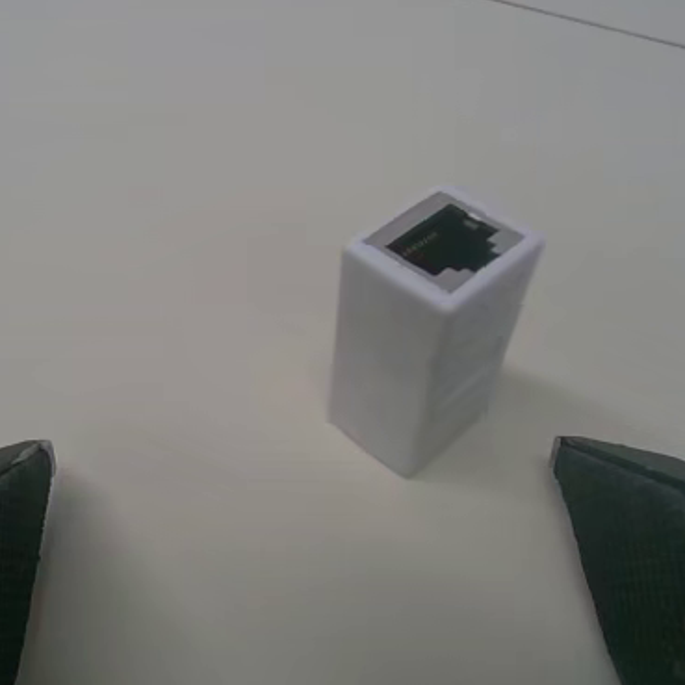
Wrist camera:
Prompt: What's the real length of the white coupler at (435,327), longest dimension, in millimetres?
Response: 38 millimetres.

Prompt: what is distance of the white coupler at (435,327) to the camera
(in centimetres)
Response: 8.7 centimetres.

